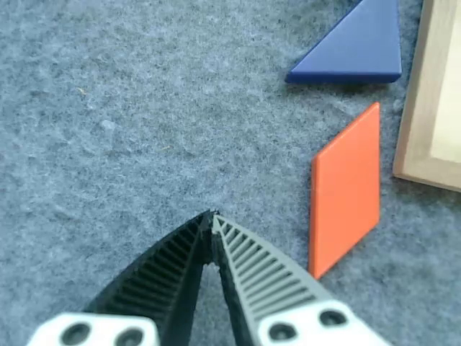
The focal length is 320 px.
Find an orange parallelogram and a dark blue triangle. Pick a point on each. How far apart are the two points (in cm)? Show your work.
Orange parallelogram: pixel (344, 201), depth: about 12.7 cm
Dark blue triangle: pixel (359, 52), depth: about 13.1 cm
Gap in the image plane: about 6.0 cm
Depth gap = 13.1 - 12.7 = 0.4 cm
Straight-line distance = sqrt(gap in the image plane^2 + depth gap^2) = sqrt(6.0^2 + 0.4^2) = 6.0 cm
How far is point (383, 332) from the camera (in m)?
0.13
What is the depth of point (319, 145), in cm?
13.7
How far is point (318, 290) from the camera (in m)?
0.09
